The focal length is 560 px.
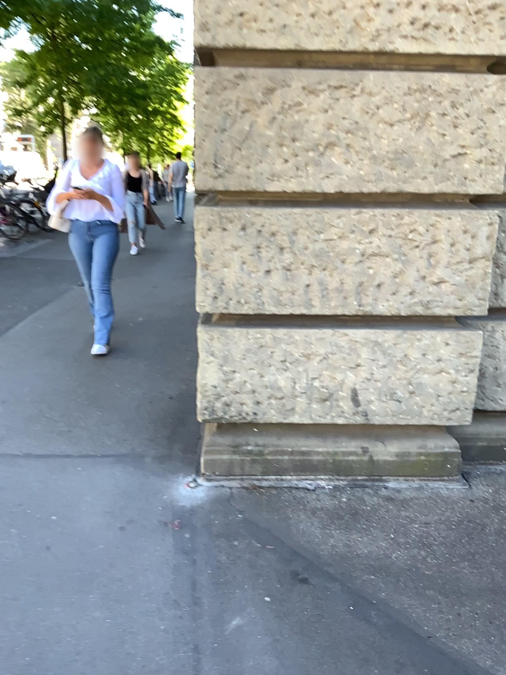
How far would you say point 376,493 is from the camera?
254 cm

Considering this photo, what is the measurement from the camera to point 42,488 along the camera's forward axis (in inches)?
99.1

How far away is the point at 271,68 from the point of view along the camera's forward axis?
2145 millimetres

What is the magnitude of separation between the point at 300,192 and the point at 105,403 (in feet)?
6.13

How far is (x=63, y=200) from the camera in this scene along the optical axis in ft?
14.3

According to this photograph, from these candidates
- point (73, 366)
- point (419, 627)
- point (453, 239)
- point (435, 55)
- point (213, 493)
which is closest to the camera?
point (419, 627)

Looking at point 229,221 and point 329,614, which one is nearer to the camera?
point 329,614

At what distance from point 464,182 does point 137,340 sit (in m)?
3.05

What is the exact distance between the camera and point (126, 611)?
1834mm

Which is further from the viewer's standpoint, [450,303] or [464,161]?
[450,303]

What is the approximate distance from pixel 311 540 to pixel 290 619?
435mm

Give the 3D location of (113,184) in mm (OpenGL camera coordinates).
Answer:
(-1083, 1160, -4344)

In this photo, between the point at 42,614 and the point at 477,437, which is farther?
the point at 477,437

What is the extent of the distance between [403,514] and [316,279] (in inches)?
41.7

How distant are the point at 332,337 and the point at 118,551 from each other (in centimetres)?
121

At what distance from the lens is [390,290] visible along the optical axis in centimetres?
239

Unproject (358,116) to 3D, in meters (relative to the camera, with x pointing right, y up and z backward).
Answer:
(0.40, 0.85, -2.19)

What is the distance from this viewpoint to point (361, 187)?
2.26 meters

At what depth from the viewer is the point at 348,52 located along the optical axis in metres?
2.13

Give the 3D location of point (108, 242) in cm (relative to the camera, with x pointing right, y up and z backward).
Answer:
(-112, 71, -434)

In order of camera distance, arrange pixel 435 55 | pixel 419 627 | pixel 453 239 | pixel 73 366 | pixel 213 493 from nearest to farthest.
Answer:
pixel 419 627 → pixel 435 55 → pixel 453 239 → pixel 213 493 → pixel 73 366

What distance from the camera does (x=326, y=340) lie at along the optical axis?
2.45 m

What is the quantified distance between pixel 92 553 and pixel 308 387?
3.61 feet
